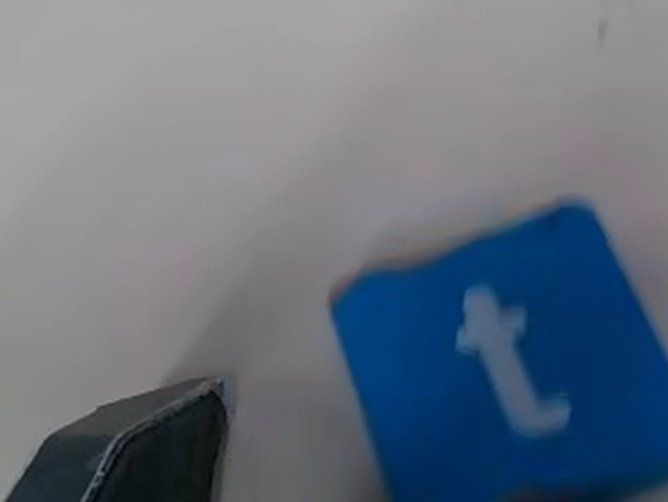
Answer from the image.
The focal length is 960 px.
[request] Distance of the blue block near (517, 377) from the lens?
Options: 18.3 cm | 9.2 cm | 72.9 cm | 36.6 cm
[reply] 9.2 cm
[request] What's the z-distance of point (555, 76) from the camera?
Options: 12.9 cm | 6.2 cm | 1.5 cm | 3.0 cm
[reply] 12.9 cm
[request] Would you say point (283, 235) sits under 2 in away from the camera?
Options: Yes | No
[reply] No
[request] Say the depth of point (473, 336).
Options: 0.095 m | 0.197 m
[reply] 0.095 m
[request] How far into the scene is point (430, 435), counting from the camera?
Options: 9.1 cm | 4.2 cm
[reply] 9.1 cm
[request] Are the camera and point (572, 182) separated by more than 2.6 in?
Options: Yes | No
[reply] Yes
